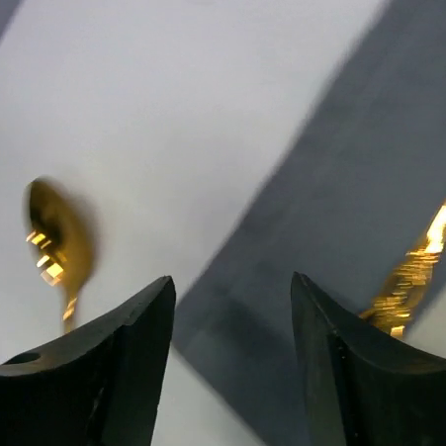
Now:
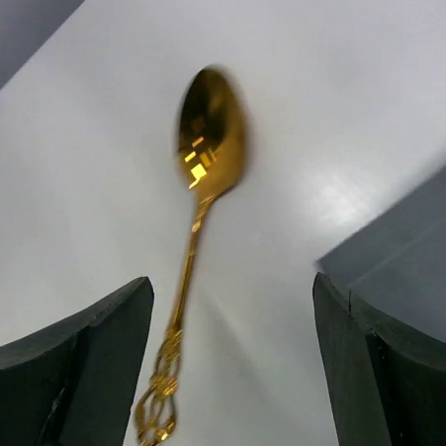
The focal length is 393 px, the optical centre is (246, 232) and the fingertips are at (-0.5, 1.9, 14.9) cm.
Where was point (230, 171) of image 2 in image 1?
[81, 267]
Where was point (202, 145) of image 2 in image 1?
[49, 248]
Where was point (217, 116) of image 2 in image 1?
[52, 223]
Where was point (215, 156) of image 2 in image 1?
[64, 257]
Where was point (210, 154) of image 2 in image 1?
[59, 256]
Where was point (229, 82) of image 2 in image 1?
[56, 191]
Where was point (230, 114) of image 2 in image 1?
[64, 219]
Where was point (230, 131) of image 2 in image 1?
[69, 234]
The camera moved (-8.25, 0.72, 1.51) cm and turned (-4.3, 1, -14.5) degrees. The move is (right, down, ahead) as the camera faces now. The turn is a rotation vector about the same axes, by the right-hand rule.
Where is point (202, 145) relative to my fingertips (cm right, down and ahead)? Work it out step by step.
In image 1: (49, 248)
Lens distortion: small
Corrected for the turn = (49, 248) rotated by (4.3, -1, 14.5) degrees = (46, 167)
Disparity in x = 46 - 202 = -156 px
Pixels from centre = 46 - 246 = -200 px
Depth = (focal length × move right - pixels from centre × move ahead) / disparity = (393 × (-8.25) - (-200) × 1.51) / (-156) = (-3242.25 - (-302)) / (-156) = -2940.25 / (-156) = 18.8 cm
Right of the camera = (x - centre x) × depth / focal length = (202 - 246) × 18.8 / 393 = -2.1 cm
Down from the camera = (y - centre y) × depth / focal length = (145 - 232) × 18.8 / 393 = -4.2 cm
From the fingertips = (right, down, depth) - fingertips = (-2.1, -4.2, 18.8) - (-0.5, 1.9, 14.9) = (-1.6, -6.1, 3.9) cm
Would closing now pinch that exact spot? no
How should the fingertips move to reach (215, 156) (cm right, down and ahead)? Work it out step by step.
In image 1: (64, 257)
Lens distortion: small
Corrected for the turn = (64, 257) rotated by (4.3, -1, 14.5) degrees = (58, 180)
Disparity in x = 58 - 215 = -157 px
Pixels from centre = 58 - 246 = -188 px
Depth = (focal length × move right - pixels from centre × move ahead) / disparity = (393 × (-8.25) - (-188) × 1.51) / (-157) = (-3242.25 - (-283.88)) / (-157) = -2958.37 / (-157) = 18.8 cm
Right of the camera = (x - centre x) × depth / focal length = (215 - 246) × 18.8 / 393 = -1.5 cm
Down from the camera = (y - centre y) × depth / focal length = (156 - 232) × 18.8 / 393 = -3.6 cm
From the fingertips = (right, down, depth) - fingertips = (-1.5, -3.6, 18.8) - (-0.5, 1.9, 14.9) = (-1.0, -5.5, 3.9) cm
Would closing now pinch that exact spot? no
